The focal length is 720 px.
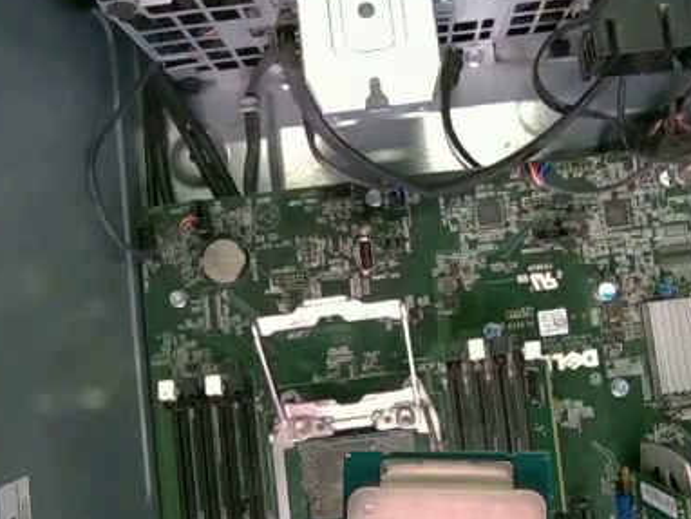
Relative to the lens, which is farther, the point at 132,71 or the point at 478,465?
the point at 132,71

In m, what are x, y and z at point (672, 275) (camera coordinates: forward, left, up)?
(0.316, -0.149, -0.007)

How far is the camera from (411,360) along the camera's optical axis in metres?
0.300

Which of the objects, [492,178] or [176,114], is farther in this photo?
[176,114]

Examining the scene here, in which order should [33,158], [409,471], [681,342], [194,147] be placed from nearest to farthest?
[409,471]
[33,158]
[681,342]
[194,147]

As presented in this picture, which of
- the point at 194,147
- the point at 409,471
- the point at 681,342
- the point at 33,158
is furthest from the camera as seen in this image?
the point at 194,147

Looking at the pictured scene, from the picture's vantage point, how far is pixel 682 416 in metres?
0.309

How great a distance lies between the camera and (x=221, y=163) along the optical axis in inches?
13.82

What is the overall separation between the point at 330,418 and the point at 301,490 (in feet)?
0.115

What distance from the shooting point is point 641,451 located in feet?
0.945

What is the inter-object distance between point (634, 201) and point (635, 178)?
0.036 feet

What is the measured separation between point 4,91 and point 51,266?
0.061m

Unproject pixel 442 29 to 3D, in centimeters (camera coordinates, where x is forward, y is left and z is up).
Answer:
(32.0, -4.4, 10.3)

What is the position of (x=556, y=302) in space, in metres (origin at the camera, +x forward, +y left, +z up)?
(0.320, -0.096, -0.020)

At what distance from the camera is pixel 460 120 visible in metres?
0.344

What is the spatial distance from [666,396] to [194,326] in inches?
8.49

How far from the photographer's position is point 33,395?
0.239 metres

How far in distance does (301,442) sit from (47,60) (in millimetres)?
185

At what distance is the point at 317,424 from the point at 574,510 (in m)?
0.118

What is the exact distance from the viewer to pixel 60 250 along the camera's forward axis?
267 mm

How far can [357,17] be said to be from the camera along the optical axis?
10.07 inches

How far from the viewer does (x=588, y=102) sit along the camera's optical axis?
306 mm
